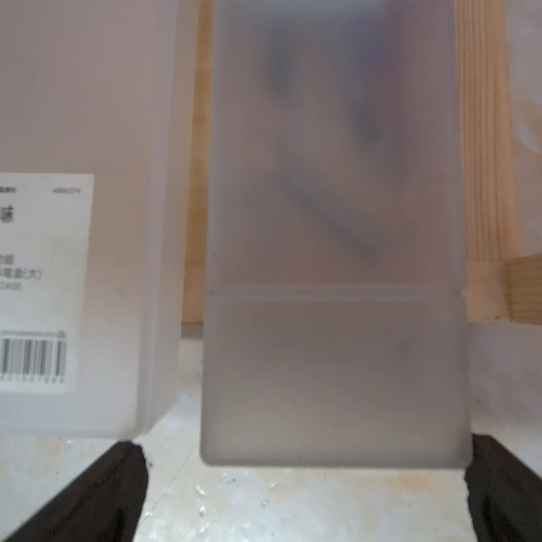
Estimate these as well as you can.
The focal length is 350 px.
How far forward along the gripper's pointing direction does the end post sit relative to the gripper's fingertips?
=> roughly 0.081 m
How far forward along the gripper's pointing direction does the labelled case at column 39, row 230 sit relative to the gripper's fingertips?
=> roughly 0.033 m
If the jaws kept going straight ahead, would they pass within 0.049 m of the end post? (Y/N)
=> N
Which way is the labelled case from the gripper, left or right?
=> left
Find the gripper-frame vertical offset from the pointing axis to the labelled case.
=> 0.051 m up
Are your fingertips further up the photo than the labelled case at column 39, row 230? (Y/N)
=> N
